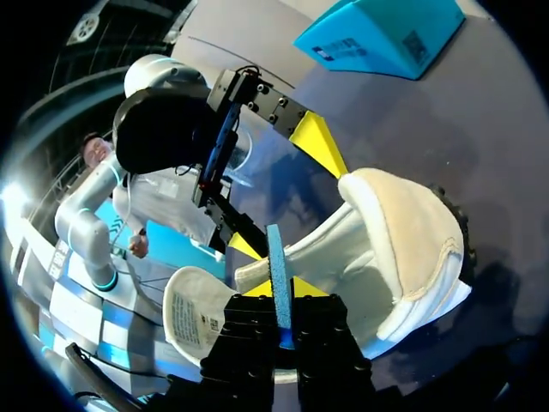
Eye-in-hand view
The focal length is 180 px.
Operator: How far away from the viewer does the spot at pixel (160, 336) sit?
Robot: 44.3 centimetres, roughly.
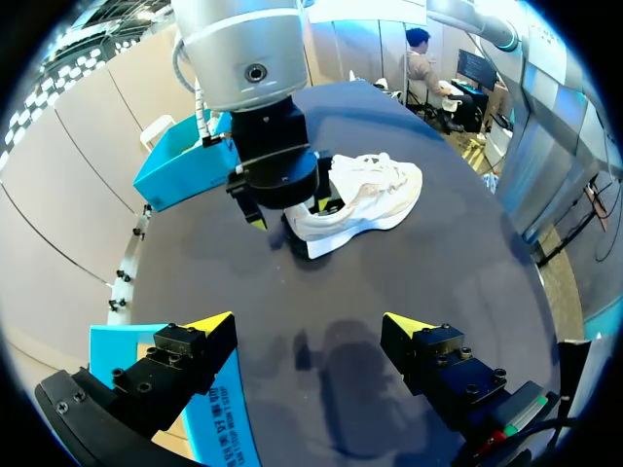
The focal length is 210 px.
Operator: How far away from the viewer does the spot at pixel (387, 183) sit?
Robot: 30.4 centimetres, roughly.
